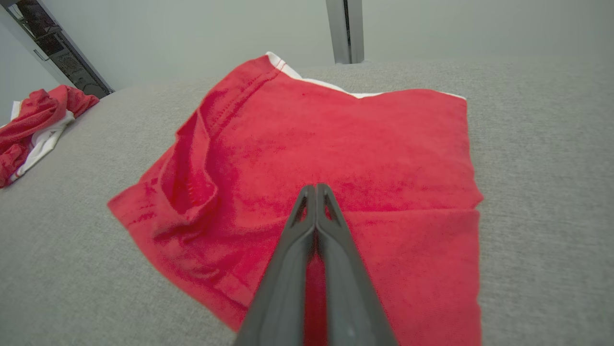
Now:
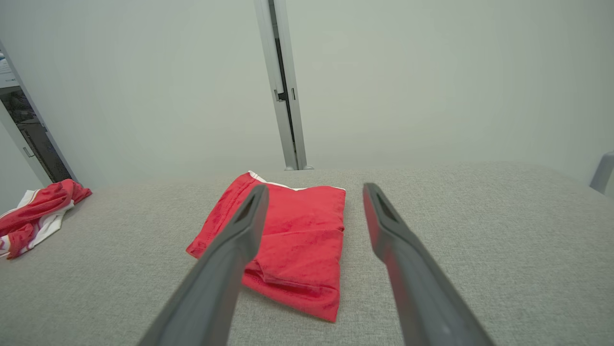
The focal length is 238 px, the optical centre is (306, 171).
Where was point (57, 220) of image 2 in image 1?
[53, 137]
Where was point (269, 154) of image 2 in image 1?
[312, 43]
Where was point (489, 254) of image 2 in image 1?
out of view
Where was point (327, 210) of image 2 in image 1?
[442, 151]
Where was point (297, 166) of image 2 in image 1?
[351, 62]
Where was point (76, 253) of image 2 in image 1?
[53, 187]
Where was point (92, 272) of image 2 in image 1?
[61, 219]
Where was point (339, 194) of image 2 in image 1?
[458, 109]
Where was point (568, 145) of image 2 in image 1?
out of view
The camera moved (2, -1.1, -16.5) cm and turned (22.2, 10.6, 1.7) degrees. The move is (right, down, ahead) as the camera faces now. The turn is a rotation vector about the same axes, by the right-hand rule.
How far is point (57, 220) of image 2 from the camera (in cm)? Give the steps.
Match in image 1: (53, 137)
Lens distortion: too large to triangulate
Depth ≈ 43.1 cm
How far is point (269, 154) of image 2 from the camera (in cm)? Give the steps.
Match in image 1: (312, 43)
Lens distortion: small
With the camera's turn undone = (312, 43) rotated by (-22.2, -10.6, -1.7) degrees = (267, 146)
Disparity in y = 146 − 154 = -8 px, too small to triangulate
Depth ≈ 83.1 cm
